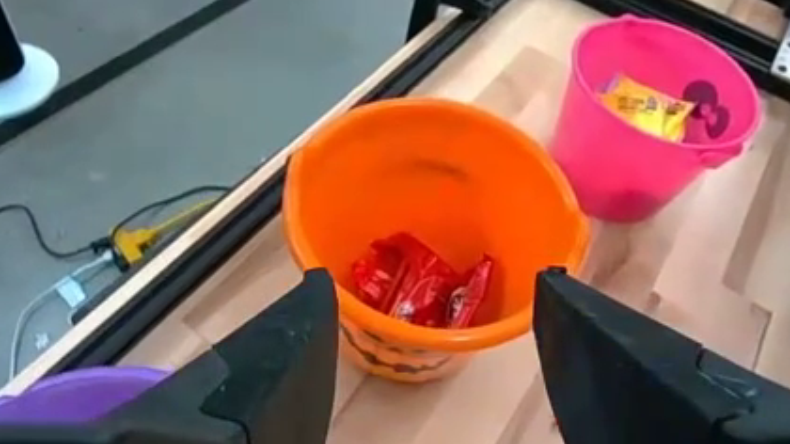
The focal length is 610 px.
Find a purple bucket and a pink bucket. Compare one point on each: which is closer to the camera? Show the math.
Purple bucket: pixel (74, 397), depth ≈ 26.2 cm
Pink bucket: pixel (631, 168), depth ≈ 45.4 cm
Comparison: 26.2 < 45.4
Answer: purple bucket
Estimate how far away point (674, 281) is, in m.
0.49
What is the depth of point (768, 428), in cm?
5.6
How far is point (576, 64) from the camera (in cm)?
45.8
